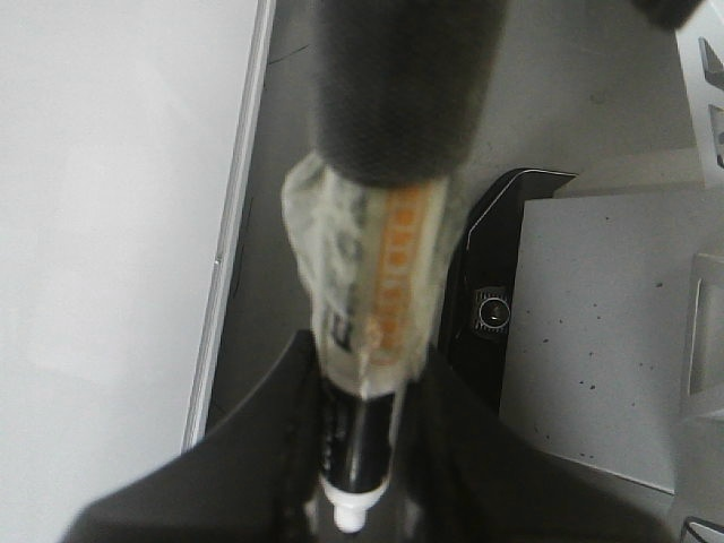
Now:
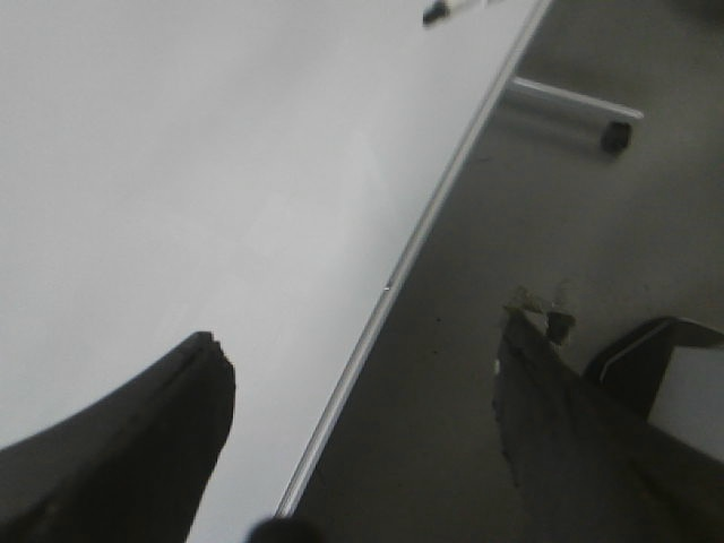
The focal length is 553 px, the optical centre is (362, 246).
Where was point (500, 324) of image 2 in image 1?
hidden
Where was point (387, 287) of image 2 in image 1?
[217, 260]
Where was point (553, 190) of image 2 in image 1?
hidden
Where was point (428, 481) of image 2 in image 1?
hidden
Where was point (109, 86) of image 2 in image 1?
out of view
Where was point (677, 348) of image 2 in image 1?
[527, 203]
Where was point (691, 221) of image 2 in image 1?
[518, 68]
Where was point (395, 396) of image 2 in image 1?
[282, 321]
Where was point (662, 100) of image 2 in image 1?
out of view
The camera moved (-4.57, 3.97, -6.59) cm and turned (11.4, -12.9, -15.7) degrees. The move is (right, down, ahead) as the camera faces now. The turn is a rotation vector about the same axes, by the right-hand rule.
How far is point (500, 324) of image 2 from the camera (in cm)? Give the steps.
Same point in image 1: hidden, so can't triangulate
Estimated depth ≈ 110.6 cm
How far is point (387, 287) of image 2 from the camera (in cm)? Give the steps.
Same point in image 1: (217, 260)
Lens distortion: small
Corrected for the turn = (217, 260) rotated by (-11.4, 12.9, 15.7) degrees = (329, 346)
Parallax in y = 346 - 287 = 59 px
Pixels from centre = 346 - 246 = 100 px
Depth = (focal length · move down - pixels from centre · move ahead) / parallax = (553 · 3.97 - 100 · (-6.59)) / 59 = (2195.41 - (-659)) / 59 = 2854.41 / 59 = 48.4 cm
